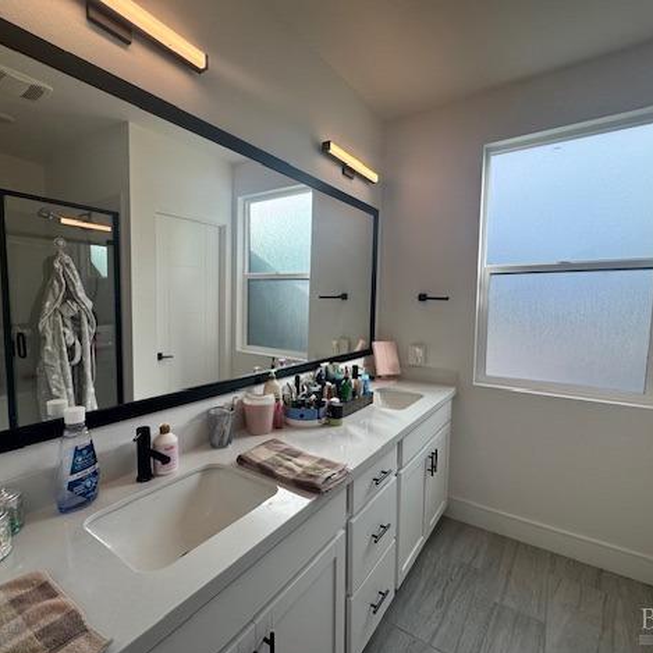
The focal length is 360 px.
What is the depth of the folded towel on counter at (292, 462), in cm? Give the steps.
Edges: (248, 449), (338, 484)
Real size ≈ 29.3 cm
Size in pixels = √((338 − 248)² + (484 − 449)²) = 97 px
Depth = focal length × real size / size in pixels = 360 × 29.3 / 97 = 108.7 cm
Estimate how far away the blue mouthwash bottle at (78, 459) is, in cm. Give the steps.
Edges: (81, 406), (76, 509)
Real size ≈ 25.3 cm
Size in pixels = √((81 − 76)² + (509 − 406)²) = 103 px
Depth = focal length × real size / size in pixels = 360 × 25.3 / 103 = 88.4 cm
